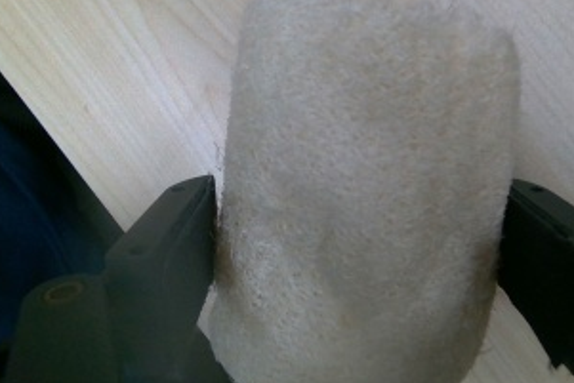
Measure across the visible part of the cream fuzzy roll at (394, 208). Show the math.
Physical size: about 5.5 cm
Endpoints: (224, 191), (501, 220)
Apparent size = sqrt((501 - 224)^2 + (220 - 191)^2) = 279 px
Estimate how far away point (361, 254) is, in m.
0.073
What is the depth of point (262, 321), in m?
0.080
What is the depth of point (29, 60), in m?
0.162
